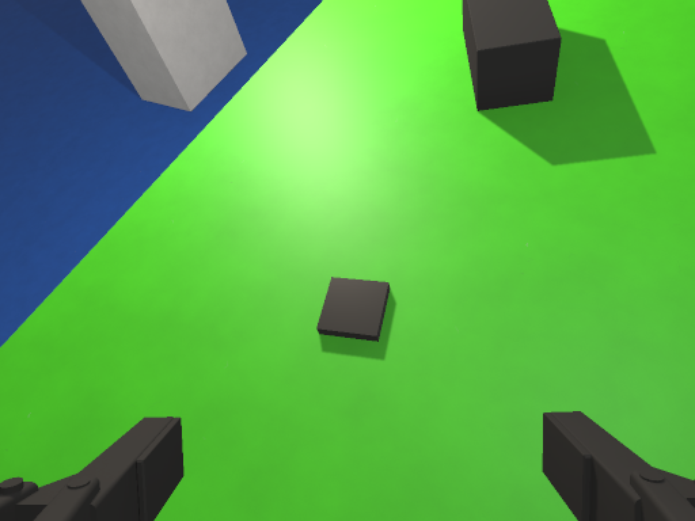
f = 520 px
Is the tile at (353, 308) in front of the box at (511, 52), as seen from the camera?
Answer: Yes
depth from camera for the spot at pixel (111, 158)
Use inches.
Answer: Roughly 88.0 in from the viewpoint.
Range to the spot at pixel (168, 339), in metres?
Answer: Maybe 0.461 m.
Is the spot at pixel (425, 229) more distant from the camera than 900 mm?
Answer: No
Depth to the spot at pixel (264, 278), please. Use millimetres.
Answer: 480 mm from the camera.
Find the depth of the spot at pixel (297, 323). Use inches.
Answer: It's 17.5 in away.
